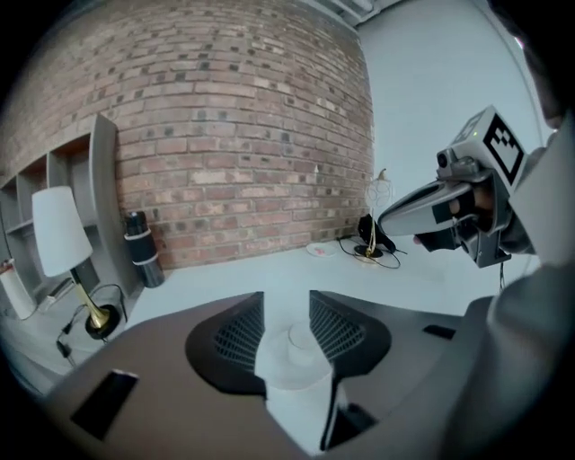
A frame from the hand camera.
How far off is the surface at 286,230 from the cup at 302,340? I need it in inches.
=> Approximately 18.0 inches.
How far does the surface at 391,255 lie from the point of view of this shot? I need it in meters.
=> Estimated at 0.600 meters.
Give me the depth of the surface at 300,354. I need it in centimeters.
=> It's roughly 21.7 centimeters from the lens.
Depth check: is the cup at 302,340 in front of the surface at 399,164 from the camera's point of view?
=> Yes
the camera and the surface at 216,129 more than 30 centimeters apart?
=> Yes
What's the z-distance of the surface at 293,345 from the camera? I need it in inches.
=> About 9.3 inches from the camera.
